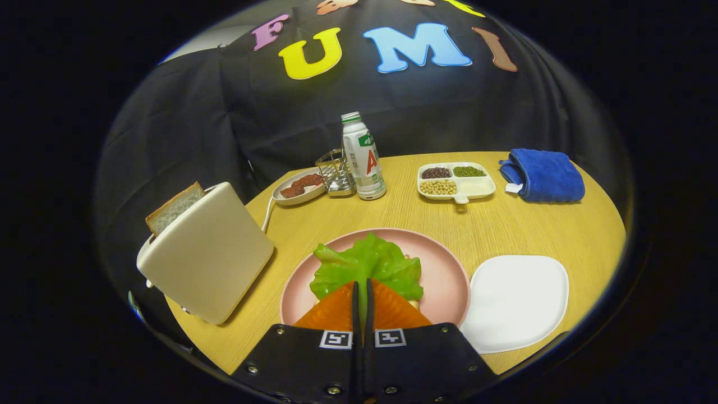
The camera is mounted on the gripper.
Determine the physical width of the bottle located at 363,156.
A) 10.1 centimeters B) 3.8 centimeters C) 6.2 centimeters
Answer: C)
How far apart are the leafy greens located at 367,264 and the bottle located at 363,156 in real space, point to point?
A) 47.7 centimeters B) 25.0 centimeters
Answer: B)
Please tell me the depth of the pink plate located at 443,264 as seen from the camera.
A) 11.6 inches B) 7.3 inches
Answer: B)
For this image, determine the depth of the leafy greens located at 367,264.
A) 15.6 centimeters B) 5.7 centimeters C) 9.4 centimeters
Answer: A)
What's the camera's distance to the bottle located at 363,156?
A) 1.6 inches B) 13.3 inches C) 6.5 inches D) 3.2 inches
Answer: B)
